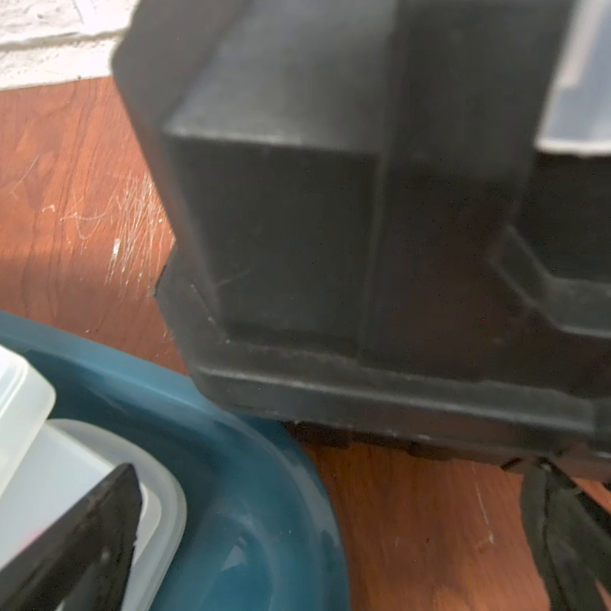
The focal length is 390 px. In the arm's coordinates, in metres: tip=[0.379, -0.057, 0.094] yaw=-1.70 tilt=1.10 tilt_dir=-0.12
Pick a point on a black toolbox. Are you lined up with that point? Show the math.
Black toolbox: pixel (341, 160)
Where the gripper would land if it went straight down: (339, 524)
Error right in the picture ≈ 0.002 m
Error up in the picture ≈ 0.026 m
Picture right, in the arm's axes = (cos(yaw), sin(yaw)) = (cos(-1.70), sin(-1.70)) = (-0.129, -0.992)
Picture up, in the arm's axes = (-sin(yaw), cos(yaw)) = (0.992, -0.129)
Move = error right × picture right + error up × picture up = 0.002 × (-0.129, -0.992) + 0.026 × (0.992, -0.129) = (0.026, -0.005) m
New position = tip + move = (0.379, -0.057) + (0.026, -0.005) = (0.405, -0.062) m
Distance to move = √(0.026² + (-0.005)²) = 0.026 m
Lined up (within 0.02 m)? 0.026 ≥ 0.02, so no
